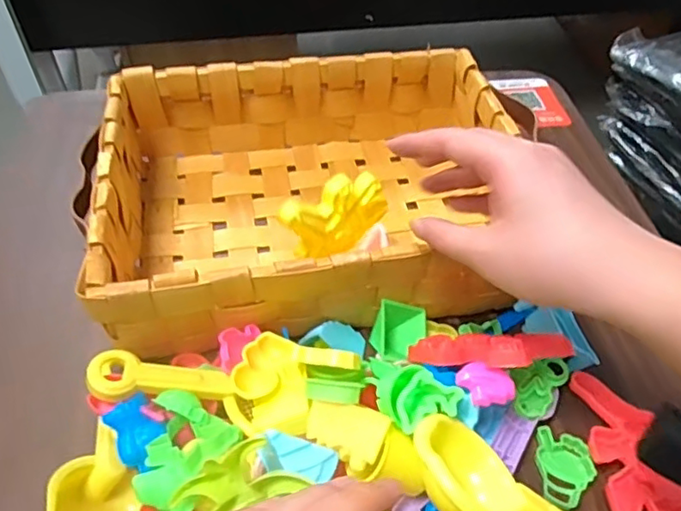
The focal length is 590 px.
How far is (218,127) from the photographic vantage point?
1.810 ft

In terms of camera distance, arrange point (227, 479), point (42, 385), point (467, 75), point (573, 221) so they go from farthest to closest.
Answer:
point (467, 75), point (42, 385), point (227, 479), point (573, 221)

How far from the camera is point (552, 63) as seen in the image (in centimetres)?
176.1

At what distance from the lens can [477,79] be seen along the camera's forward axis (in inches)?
19.85

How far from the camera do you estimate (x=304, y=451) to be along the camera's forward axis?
1.081ft

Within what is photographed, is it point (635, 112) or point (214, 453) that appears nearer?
point (214, 453)

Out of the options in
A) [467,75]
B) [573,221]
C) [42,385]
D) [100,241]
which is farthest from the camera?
[467,75]

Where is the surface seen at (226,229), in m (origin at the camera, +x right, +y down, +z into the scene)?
(-0.098, -0.022, 0.510)

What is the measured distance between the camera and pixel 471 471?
0.331m

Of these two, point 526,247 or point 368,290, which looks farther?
point 368,290

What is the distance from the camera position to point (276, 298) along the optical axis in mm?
385

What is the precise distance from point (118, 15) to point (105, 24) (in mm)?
33

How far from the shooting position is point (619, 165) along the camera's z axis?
3.275ft

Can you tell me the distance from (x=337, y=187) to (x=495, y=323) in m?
0.155

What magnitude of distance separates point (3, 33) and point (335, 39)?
132.9 cm

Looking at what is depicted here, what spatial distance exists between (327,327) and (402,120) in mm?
259

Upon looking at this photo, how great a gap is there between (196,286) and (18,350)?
172 millimetres

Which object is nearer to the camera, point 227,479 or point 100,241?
point 227,479

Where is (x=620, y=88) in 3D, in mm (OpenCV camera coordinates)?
(442, -264, 917)

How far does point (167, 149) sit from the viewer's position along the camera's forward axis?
562 millimetres

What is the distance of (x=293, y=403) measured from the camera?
0.368m

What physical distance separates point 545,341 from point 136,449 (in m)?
0.260

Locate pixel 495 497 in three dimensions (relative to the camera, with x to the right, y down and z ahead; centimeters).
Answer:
(8.3, 13.0, 31.9)
